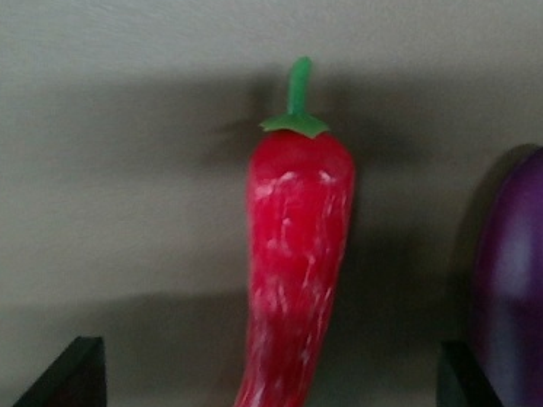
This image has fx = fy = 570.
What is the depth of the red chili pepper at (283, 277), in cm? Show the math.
Physical span ~ 2.5 cm
Edges: (250, 270), (336, 288)
Apparent span = sqrt((336 - 250)**2 + (288 - 270)**2) = 88 px
Distance = focal length * physical span / apparent span = 570 * 2.5 / 88 = 16.2 cm
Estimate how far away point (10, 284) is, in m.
0.177
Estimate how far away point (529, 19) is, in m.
0.176
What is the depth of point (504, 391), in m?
0.172
